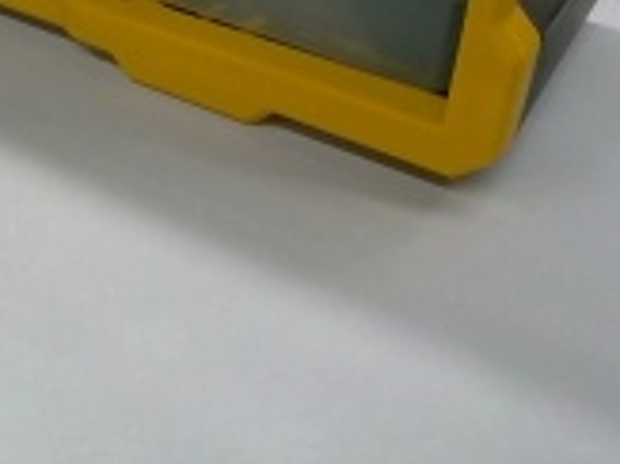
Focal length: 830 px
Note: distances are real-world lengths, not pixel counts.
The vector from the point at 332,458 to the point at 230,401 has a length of 25 millimetres.
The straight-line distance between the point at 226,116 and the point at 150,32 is 37 millimetres.
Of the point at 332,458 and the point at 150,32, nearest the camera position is the point at 332,458.
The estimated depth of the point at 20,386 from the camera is 179 millimetres.
